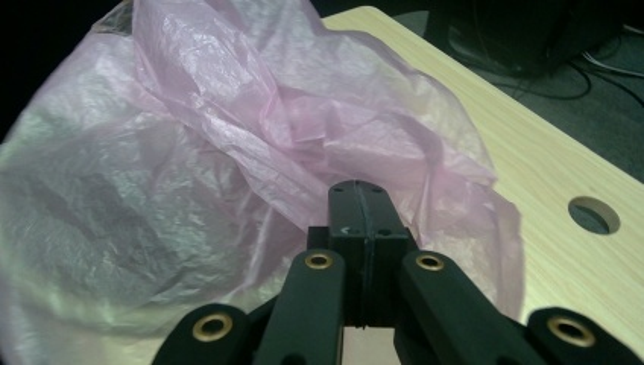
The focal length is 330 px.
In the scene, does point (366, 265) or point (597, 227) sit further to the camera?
point (597, 227)

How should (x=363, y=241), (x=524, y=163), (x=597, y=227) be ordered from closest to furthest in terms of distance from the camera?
(x=363, y=241) → (x=597, y=227) → (x=524, y=163)

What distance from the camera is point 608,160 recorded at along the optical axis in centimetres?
126.9

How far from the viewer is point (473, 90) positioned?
49.7cm

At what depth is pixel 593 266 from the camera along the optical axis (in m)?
0.324

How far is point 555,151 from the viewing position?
0.417 metres

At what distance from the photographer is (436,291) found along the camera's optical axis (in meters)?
0.061

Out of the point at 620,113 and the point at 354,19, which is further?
the point at 620,113

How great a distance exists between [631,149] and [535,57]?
1.747 feet

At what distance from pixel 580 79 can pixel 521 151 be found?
158.2cm

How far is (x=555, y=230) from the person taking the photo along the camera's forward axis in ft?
1.149

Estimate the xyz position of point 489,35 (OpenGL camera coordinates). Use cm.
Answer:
(79.1, 68.9, -154.2)

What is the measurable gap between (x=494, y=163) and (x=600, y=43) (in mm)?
1880

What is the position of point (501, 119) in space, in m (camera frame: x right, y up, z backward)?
(0.250, 0.087, -0.456)

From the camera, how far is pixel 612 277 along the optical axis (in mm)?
317

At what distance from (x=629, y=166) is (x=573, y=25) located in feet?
1.964

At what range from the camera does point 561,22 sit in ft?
4.358
